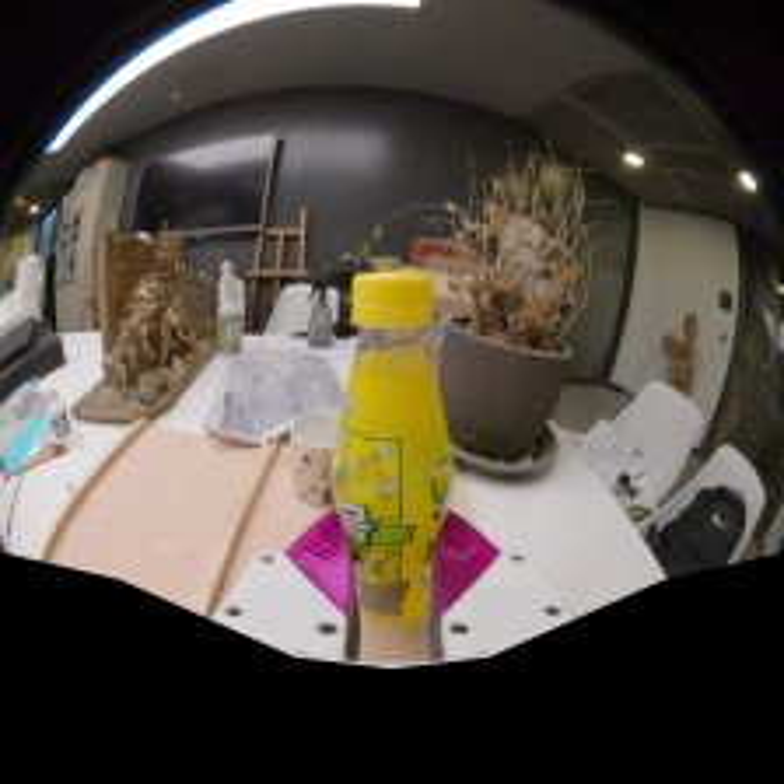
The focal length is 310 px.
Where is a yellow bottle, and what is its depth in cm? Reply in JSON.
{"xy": [393, 463], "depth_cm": 10.6}
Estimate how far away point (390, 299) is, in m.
0.096
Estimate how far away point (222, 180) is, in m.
1.753
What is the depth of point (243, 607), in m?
0.065
